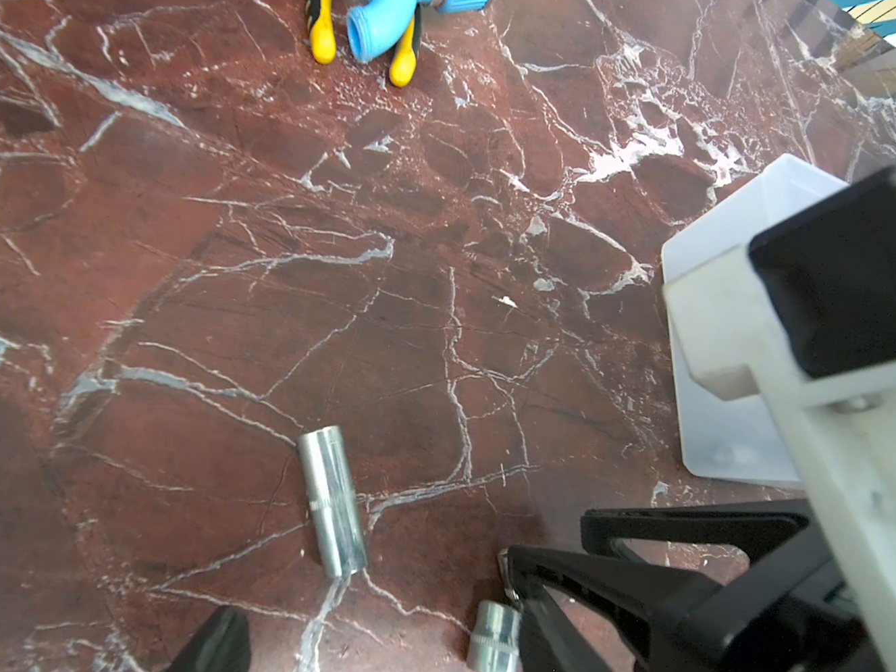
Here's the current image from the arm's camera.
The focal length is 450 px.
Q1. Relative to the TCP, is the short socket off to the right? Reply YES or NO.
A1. YES

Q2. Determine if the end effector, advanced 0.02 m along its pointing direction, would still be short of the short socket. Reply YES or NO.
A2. YES

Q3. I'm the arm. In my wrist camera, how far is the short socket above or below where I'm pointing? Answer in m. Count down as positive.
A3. +0.074

